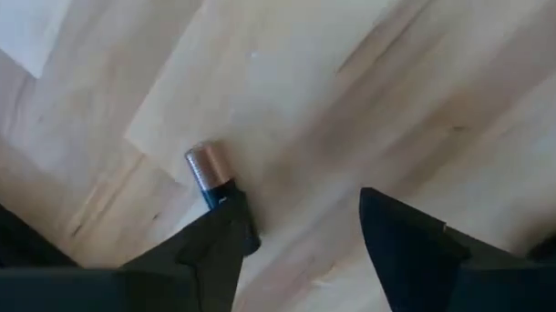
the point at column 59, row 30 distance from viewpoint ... 4.5 inches
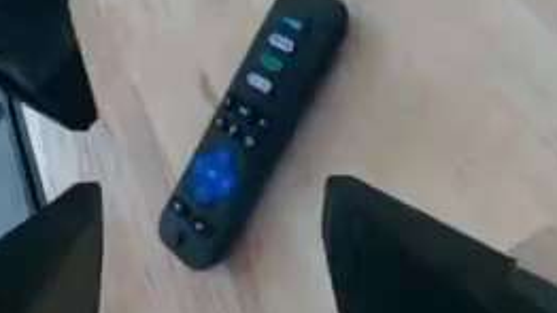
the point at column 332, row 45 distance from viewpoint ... 12.1 inches
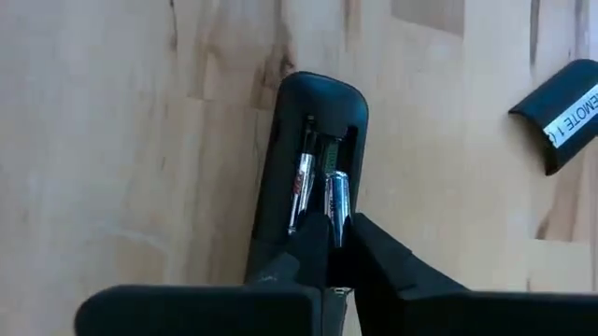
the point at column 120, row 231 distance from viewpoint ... 4.3 inches
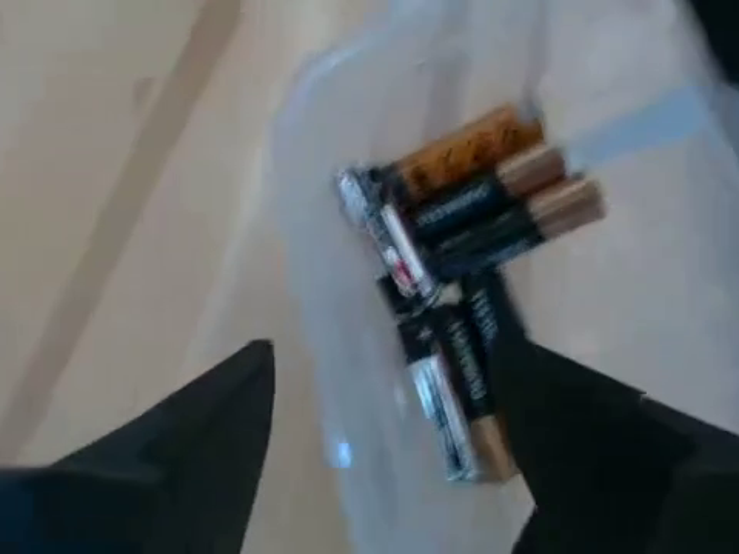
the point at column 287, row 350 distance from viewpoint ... 7.2 inches
